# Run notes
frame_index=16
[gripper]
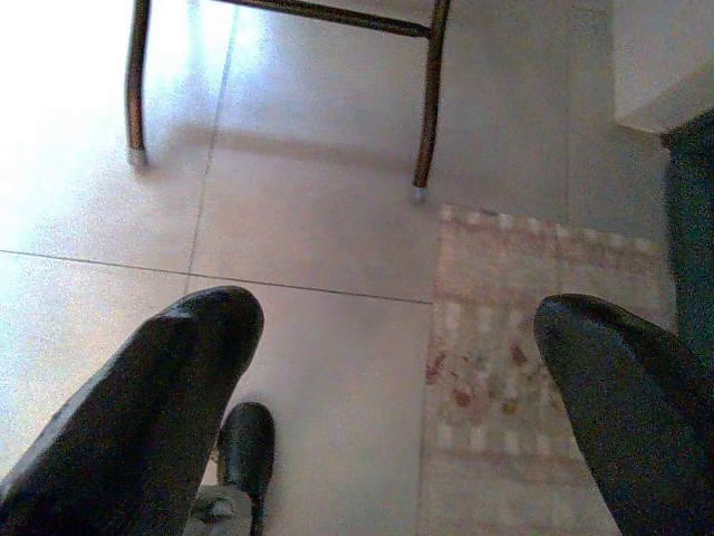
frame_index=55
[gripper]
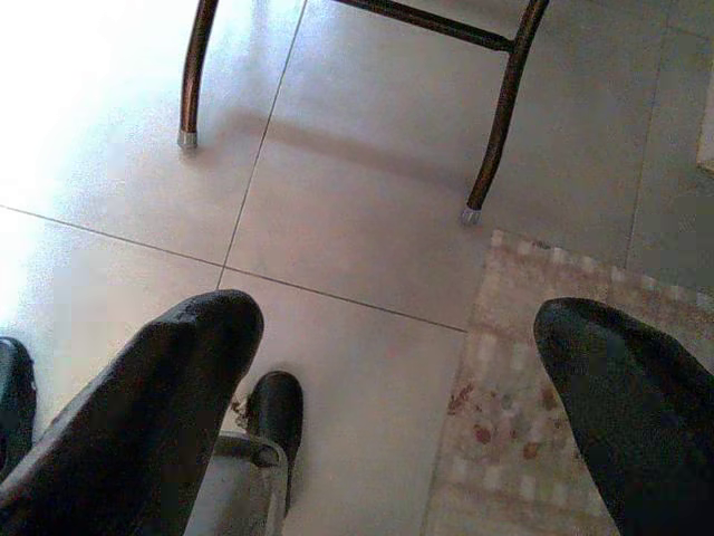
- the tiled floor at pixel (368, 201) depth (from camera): 64.7cm
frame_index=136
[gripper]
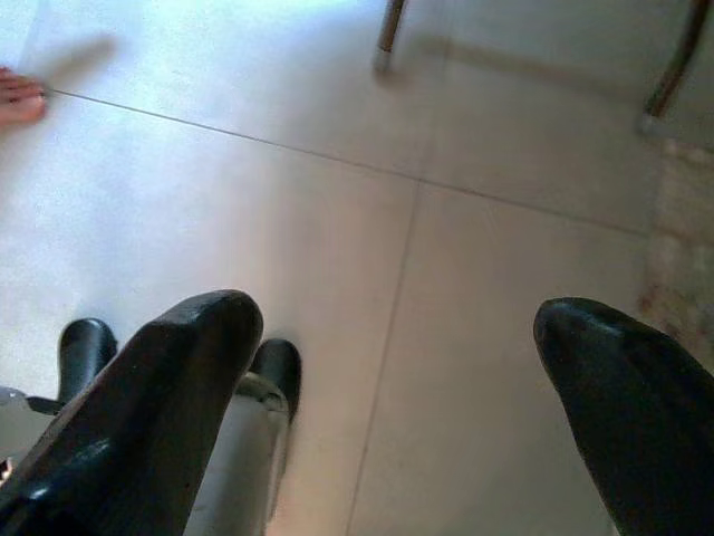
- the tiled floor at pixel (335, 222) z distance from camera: 61.8cm
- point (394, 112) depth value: 64.0cm
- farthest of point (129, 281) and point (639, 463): point (129, 281)
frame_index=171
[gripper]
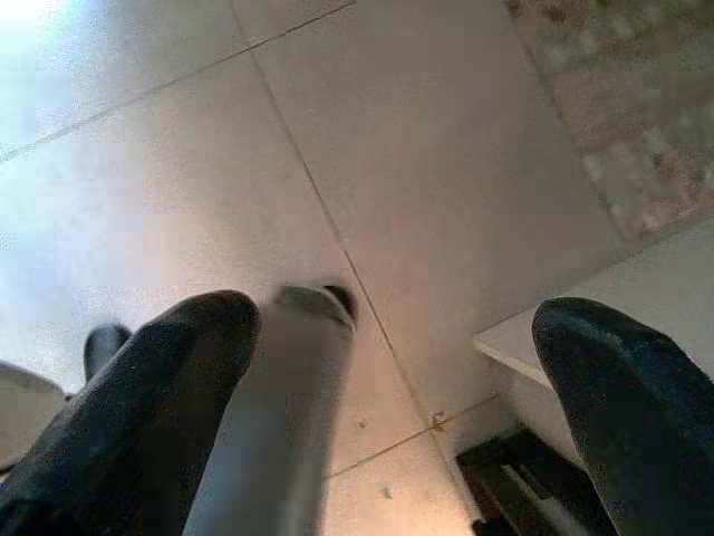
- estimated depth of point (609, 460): 7.7cm
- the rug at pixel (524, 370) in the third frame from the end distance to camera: 64.9cm
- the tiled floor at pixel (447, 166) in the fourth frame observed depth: 62.7cm
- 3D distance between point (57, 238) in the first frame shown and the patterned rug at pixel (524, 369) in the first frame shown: 69.5cm
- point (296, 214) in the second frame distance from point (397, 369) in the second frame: 25.8cm
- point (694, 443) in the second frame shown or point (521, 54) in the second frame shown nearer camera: point (694, 443) in the second frame shown
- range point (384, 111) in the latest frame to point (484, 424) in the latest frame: 45.8cm
